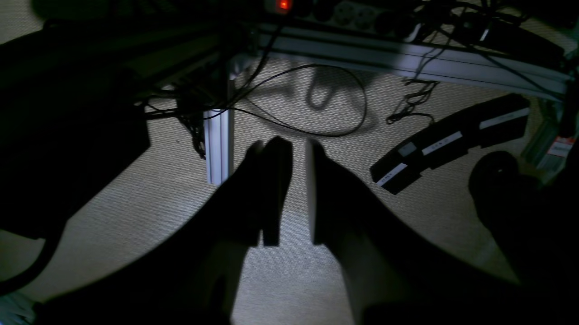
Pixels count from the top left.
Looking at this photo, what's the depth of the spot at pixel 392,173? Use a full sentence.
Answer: The spot at pixel 392,173 has a depth from the camera of 60 centimetres.
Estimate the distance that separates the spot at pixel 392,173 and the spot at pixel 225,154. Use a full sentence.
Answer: The direct distance between the spot at pixel 392,173 and the spot at pixel 225,154 works out to 42 centimetres.
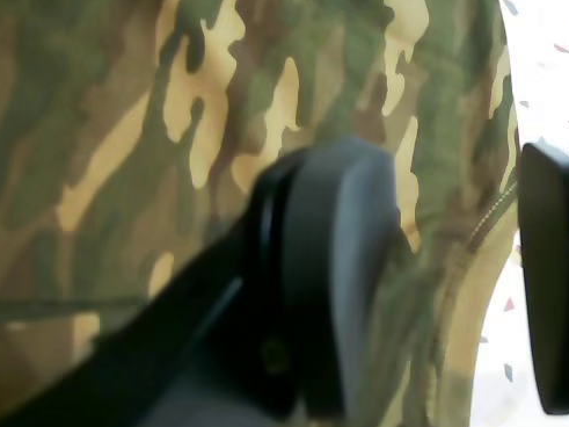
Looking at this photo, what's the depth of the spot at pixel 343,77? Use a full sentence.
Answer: The spot at pixel 343,77 has a depth from the camera of 28 centimetres.
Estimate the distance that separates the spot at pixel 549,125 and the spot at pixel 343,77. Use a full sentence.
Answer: The direct distance between the spot at pixel 549,125 and the spot at pixel 343,77 works out to 12 centimetres.
